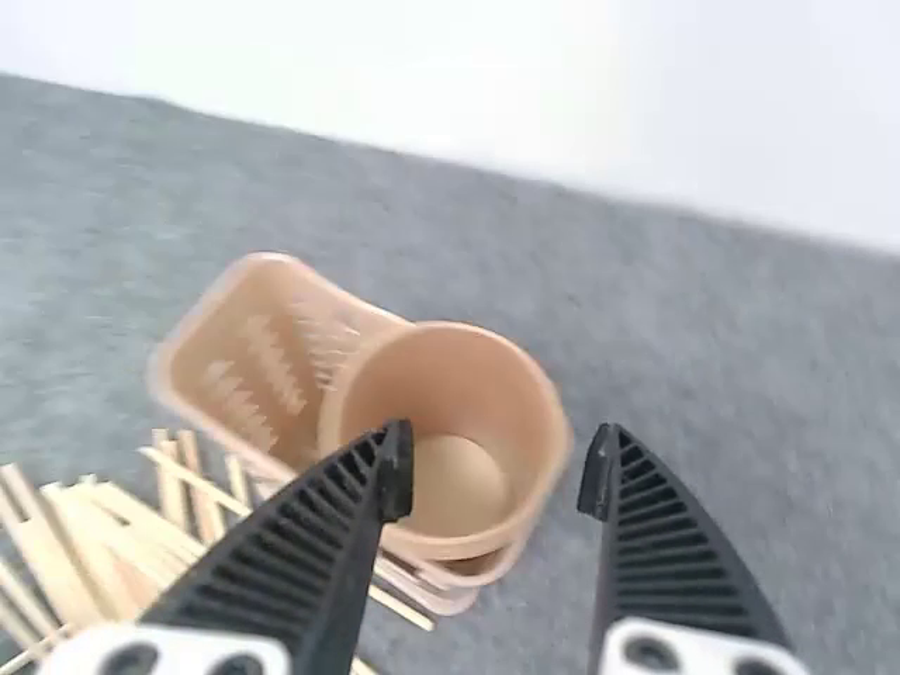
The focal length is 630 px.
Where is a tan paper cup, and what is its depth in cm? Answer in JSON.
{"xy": [483, 407], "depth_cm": 26.4}
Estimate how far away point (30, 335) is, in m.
0.41
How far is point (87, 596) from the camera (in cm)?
33.3
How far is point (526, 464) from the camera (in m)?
0.27
